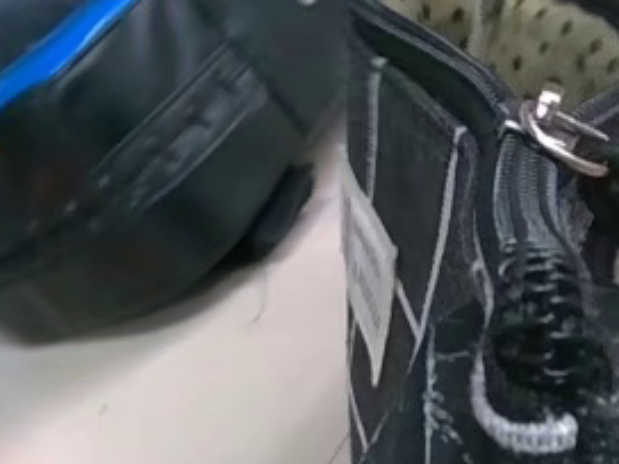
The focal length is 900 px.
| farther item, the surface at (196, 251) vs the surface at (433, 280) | The surface at (196, 251) |
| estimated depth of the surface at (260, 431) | 32 cm |
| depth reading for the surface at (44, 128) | 39 cm |
